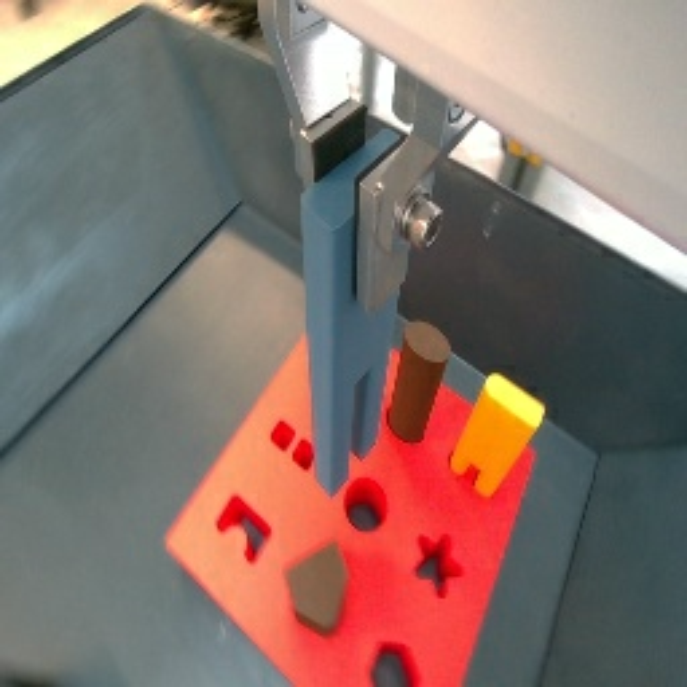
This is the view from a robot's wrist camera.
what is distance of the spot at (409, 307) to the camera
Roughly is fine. About 49 centimeters.
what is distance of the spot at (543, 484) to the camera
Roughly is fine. About 41 centimeters.
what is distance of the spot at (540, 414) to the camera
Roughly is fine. About 28 centimeters.
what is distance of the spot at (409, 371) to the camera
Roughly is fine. About 31 centimeters.
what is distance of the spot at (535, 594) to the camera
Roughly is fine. About 37 centimeters.
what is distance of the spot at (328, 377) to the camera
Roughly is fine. About 17 centimeters.
